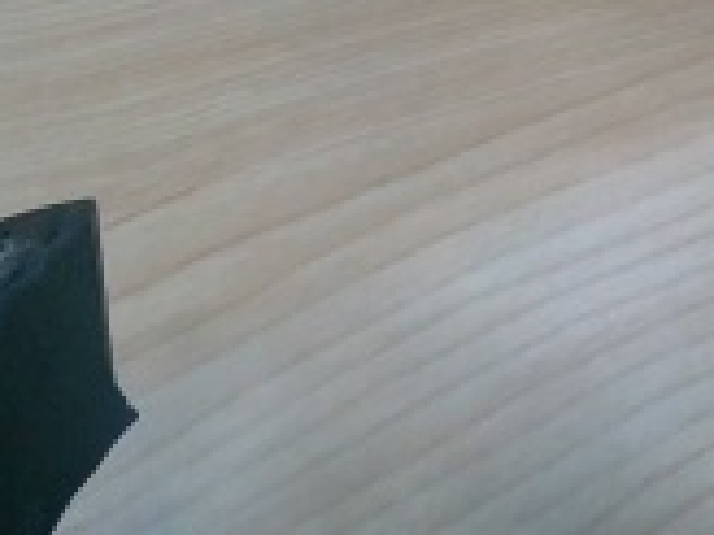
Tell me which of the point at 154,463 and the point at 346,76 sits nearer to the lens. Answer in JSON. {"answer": "point at 154,463"}
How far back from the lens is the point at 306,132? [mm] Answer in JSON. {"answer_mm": 170}
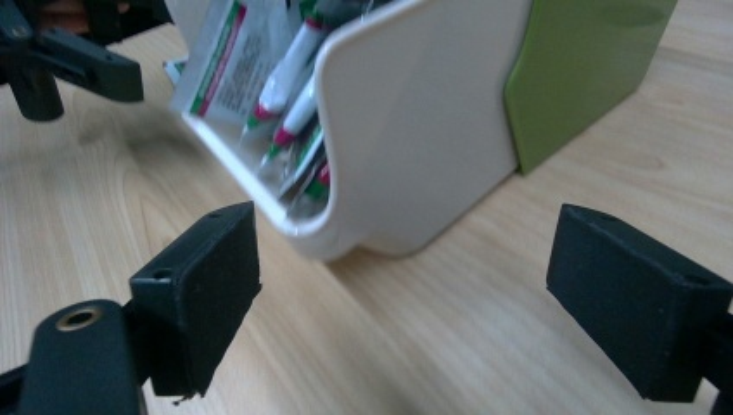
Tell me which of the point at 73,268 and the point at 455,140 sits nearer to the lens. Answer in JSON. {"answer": "point at 455,140"}
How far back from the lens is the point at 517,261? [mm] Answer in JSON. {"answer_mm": 170}
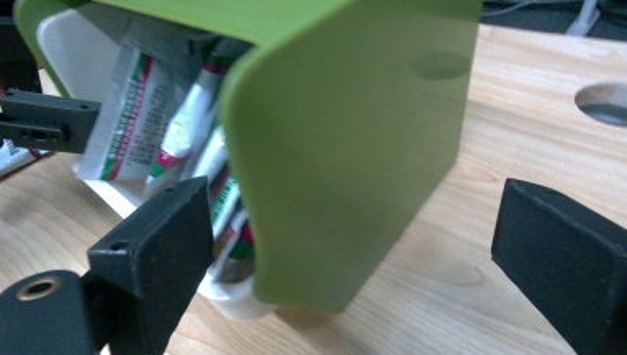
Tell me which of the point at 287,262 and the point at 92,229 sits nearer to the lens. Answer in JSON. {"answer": "point at 287,262"}
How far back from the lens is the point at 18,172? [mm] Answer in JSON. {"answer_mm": 285}
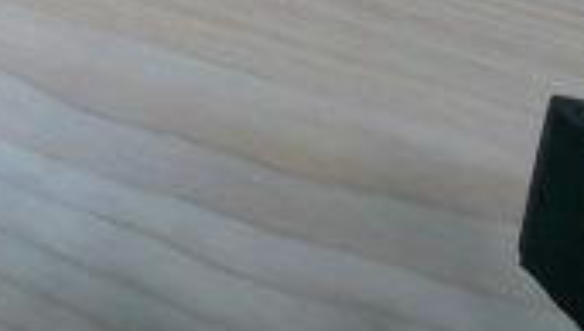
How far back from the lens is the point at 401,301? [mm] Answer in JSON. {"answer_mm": 127}
